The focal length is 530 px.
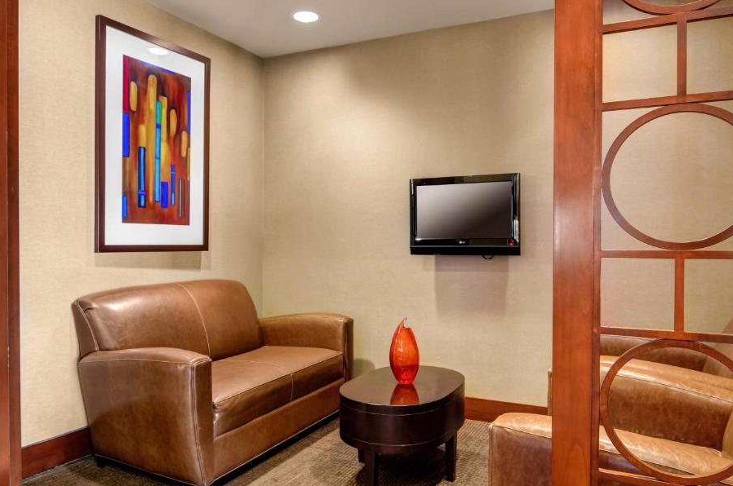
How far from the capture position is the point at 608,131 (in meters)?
3.20

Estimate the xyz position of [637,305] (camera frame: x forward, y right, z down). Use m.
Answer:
(3.14, 1.61, 0.37)

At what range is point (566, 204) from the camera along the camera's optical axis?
131cm

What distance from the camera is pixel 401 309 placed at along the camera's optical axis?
3.87 metres

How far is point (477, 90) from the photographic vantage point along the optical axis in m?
3.62

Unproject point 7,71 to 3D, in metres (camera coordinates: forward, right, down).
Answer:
(2.00, -1.37, -0.65)

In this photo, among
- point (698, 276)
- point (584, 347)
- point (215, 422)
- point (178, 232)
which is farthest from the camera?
point (178, 232)

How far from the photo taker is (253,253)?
4.30 metres

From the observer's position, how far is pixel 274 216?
4.37 m

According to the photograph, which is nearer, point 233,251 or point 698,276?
point 698,276

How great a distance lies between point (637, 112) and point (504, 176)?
2.88 feet

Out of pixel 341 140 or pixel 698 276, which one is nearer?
pixel 698 276

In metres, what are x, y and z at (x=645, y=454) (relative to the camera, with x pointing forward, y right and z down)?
(1.31, 0.69, 0.52)

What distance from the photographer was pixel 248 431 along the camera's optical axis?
2700mm

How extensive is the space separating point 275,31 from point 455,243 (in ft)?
6.53

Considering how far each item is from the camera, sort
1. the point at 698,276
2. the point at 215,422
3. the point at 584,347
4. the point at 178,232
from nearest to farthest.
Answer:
the point at 584,347
the point at 215,422
the point at 698,276
the point at 178,232

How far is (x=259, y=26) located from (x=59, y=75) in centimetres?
141

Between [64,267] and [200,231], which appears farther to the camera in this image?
[200,231]

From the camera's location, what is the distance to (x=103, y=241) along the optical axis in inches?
118

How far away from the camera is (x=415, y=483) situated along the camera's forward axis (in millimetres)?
2628

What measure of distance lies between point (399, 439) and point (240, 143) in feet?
8.73

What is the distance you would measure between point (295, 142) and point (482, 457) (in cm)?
270

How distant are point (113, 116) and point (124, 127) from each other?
0.09 m
